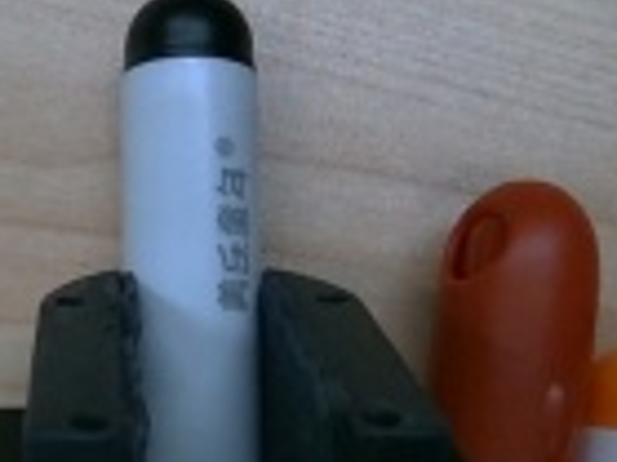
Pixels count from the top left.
Work out how far the surface at 592,317 is from the camera's viewpoint. Answer in cm.
Answer:
11.0
Can you measure the surface at 33,148 to the surface at 184,237? Answer in cm.
Answer:
3.5
What's the camera depth reading for the surface at 33,148? Answer in cm.
Answer:
11.2
Taking depth into account, what's the distance between the surface at 530,184 and the surface at 592,317? Answer in cm.
Answer:
1.6
